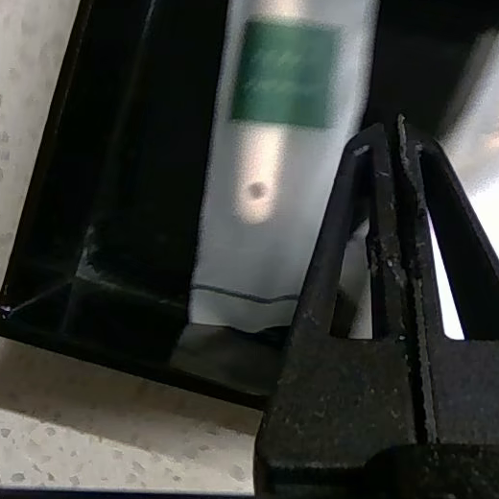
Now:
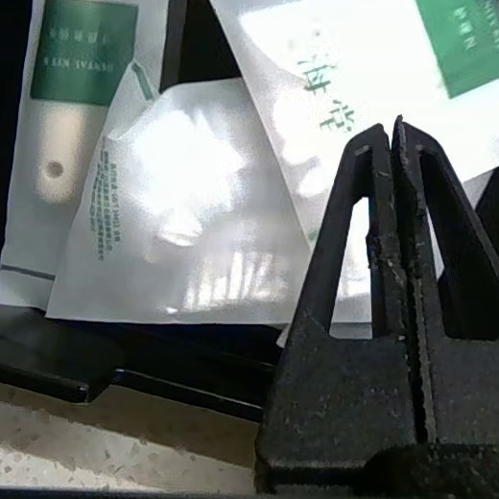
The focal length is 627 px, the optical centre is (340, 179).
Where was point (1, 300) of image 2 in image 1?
[195, 319]
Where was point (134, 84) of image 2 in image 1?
[336, 109]
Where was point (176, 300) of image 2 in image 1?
hidden
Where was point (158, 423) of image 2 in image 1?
hidden
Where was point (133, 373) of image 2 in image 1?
hidden
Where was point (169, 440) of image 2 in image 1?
hidden
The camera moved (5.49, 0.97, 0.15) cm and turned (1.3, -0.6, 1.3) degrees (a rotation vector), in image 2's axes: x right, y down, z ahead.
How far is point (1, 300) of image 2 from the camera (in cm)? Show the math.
Match in image 1: (195, 319)
Lens distortion: small
With the camera's turn undone = (195, 319) rotated by (-1.3, 0.6, -1.3) degrees = (205, 337)
Disparity in x = 205 - 1 = 204 px
Pixels from centre = 205 - 340 = -135 px
Depth = (focal length × move right - pixels from centre × move ahead) / disparity = (627 × 5.49 - (-135) × 0.15) / 204 = (3442.23 - (-20.25)) / 204 = 3462.48 / 204 = 17.0 cm
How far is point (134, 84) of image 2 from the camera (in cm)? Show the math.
Match in image 1: (336, 109)
Lens distortion: small
With the camera's turn undone = (336, 109) rotated by (-1.3, 0.6, -1.3) degrees = (341, 123)
Disparity in x = 341 - 134 = 207 px
Pixels from centre = 341 - 340 = 1 px
Depth = (focal length × move right - pixels from centre × move ahead) / disparity = (627 × 5.49 - 1 × 0.15) / 207 = (3442.23 - 0.15) / 207 = 3442.08 / 207 = 16.6 cm
